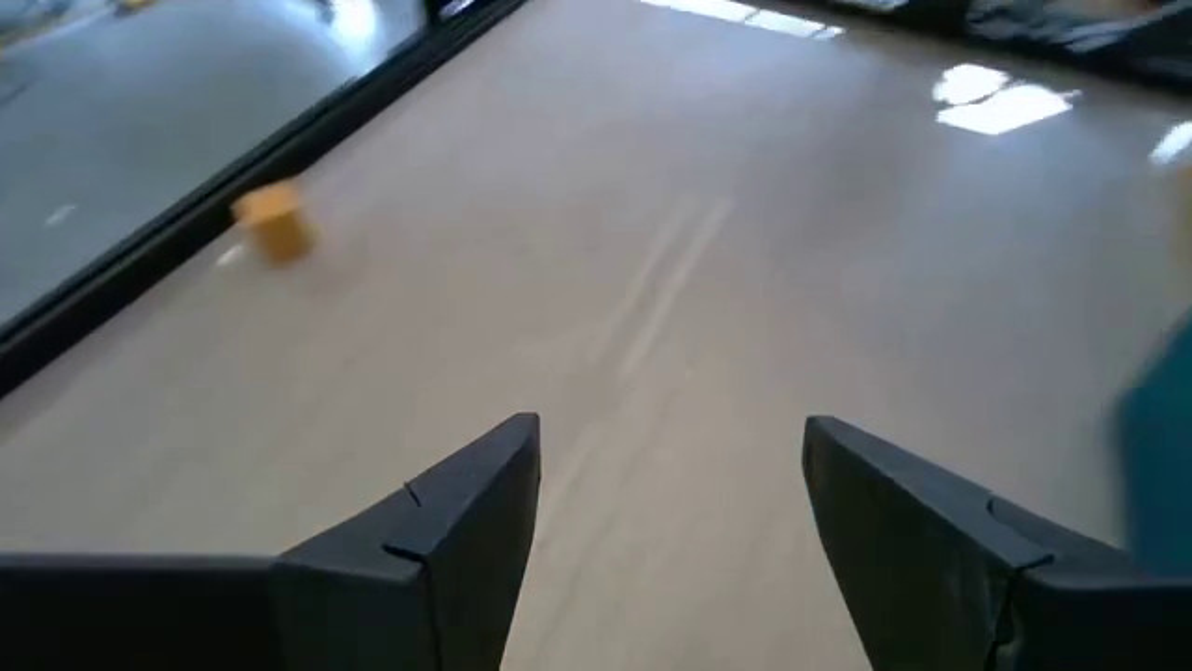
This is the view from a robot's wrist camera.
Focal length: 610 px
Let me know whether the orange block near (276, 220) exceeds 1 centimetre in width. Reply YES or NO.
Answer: YES
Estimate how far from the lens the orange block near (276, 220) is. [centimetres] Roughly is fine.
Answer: 35 centimetres
